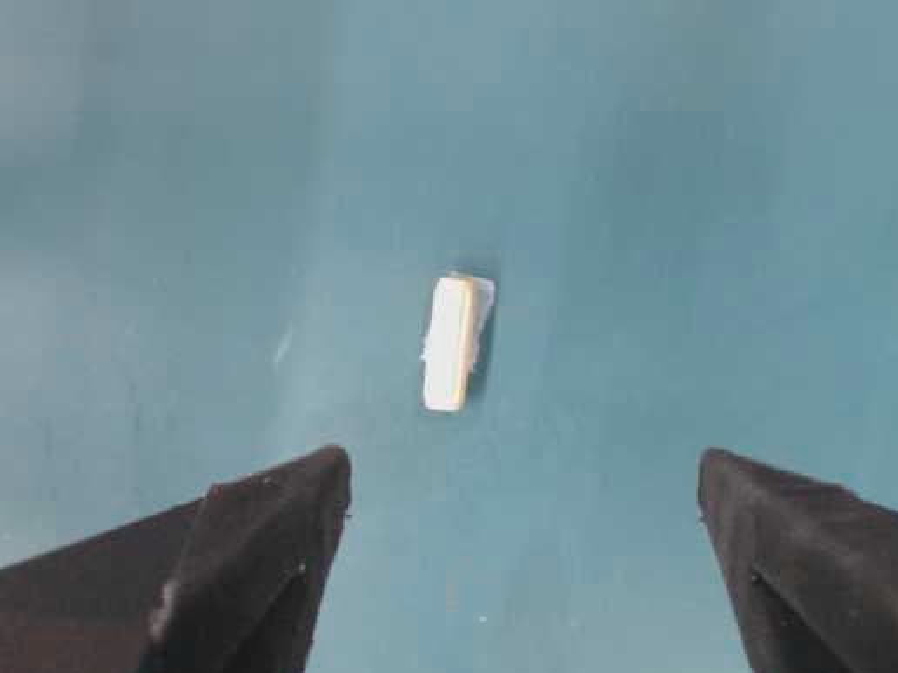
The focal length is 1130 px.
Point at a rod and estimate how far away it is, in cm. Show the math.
Position in the image: (451, 341)
Endpoints: (437, 412), (469, 273)
Apparent span = √((469 - 437)² + (412 - 273)²) = 143 px
Physical span ≈ 2.6 cm
Distance from the camera = focal length · physical span / apparent span = 1130 · 2.6 / 143 = 20.5 cm
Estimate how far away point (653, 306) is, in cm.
20.9
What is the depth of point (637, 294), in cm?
20.9
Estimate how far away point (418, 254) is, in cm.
20.7
